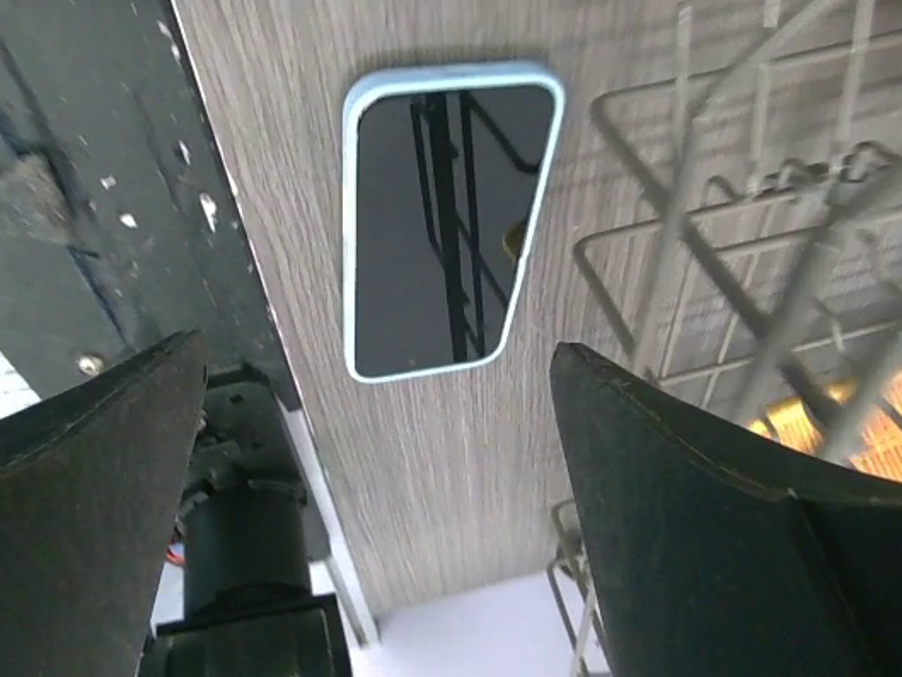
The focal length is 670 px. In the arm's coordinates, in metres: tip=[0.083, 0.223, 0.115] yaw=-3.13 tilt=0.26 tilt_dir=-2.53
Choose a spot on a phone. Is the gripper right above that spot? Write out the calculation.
Phone: pixel (447, 144)
Where the gripper would land: (315, 120)
Error right in the picture ≈ 0.044 m
Error up in the picture ≈ -0.009 m
Picture right, in the arm's axes = (cos(yaw), sin(yaw)) = (cos(-3.13), sin(-3.13)) = (-1.000, -0.012)
Picture up, in the arm's axes = (-sin(yaw), cos(yaw)) = (0.012, -1.000)
Move = error right × picture right + error up × picture up = 0.044 × (-1.000, -0.012) + (-0.009) × (0.012, -1.000) = (-0.044, 0.008) m
Goal = tip + move = (0.083, 0.223) + (-0.044, 0.008) = (0.039, 0.231) m
Distance to move = √((-0.044)² + 0.008²) = 0.045 m
Lined up (within 0.02 m)? 0.045 ≥ 0.02, so no
